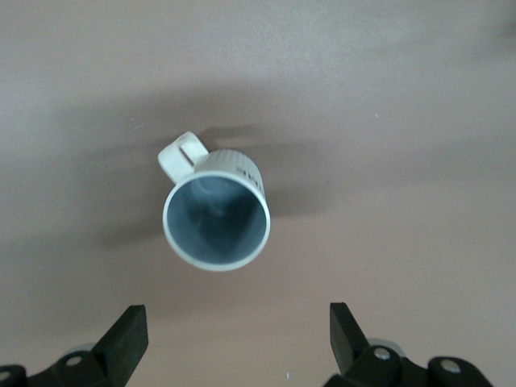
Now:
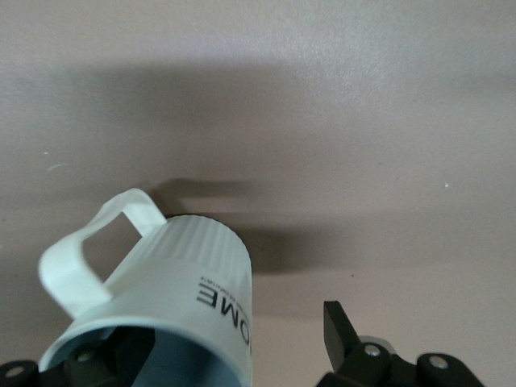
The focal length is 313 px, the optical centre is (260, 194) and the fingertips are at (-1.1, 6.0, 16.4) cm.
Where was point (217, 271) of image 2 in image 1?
[243, 166]
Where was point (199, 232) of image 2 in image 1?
[229, 155]
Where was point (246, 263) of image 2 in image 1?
[259, 173]
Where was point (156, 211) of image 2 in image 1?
[202, 146]
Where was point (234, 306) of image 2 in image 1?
[255, 179]
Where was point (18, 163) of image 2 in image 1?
[116, 127]
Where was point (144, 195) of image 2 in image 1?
[194, 137]
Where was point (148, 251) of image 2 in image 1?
[204, 161]
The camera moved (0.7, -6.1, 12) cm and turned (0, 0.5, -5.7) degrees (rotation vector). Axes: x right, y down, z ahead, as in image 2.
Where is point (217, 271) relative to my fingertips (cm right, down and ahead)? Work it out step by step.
Same point in image 1: (243, 166)
Lens distortion: small
Corrected for the turn = (243, 166) rotated by (0, -0.5, 5.7) degrees = (243, 164)
Shift in y = 164 - 271 = -107 px
Pixels from centre = 164 - 194 = -30 px
Depth = (focal length * move down - pixels from centre * move ahead) / shift = (313 * (-6.1) - (-30) * 12) / (-107) = (-1909.3 - (-360)) / (-107) = -1549.3 / (-107) = 14.5 cm
Right of the camera = (x - centre x) * depth / focal length = (217 - 260) * 14.5 / 313 = -2.0 cm
Down from the camera = (y - centre y) * depth / focal length = (271 - 194) * 14.5 / 313 = 3.6 cm
Offset = (right, down, depth) - fingertips = (-2.0, 3.6, 14.5) - (-1.1, 6.0, 16.4) = (-0.9, -2.4, -1.9) cm
Between the fingers? no
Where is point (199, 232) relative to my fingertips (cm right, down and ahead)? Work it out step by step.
Same point in image 1: (229, 155)
Lens distortion: small
Corrected for the turn = (229, 155) rotated by (0, -0.5, 5.7) degrees = (230, 152)
Shift in y = 152 - 232 = -80 px
Pixels from centre = 152 - 194 = -42 px
Depth = (focal length * move down - pixels from centre * move ahead) / shift = (313 * (-6.1) - (-42) * 12) / (-80) = (-1909.3 - (-504)) / (-80) = -1405.3 / (-80) = 17.6 cm
Right of the camera = (x - centre x) * depth / focal length = (199 - 260) * 17.6 / 313 = -3.4 cm
Down from the camera = (y - centre y) * depth / focal length = (232 - 194) * 17.6 / 313 = 2.1 cm
Offset = (right, down, depth) - fingertips = (-3.4, 2.1, 17.6) - (-1.1, 6.0, 16.4) = (-2.3, -3.9, 1.2) cm
Between the fingers? no
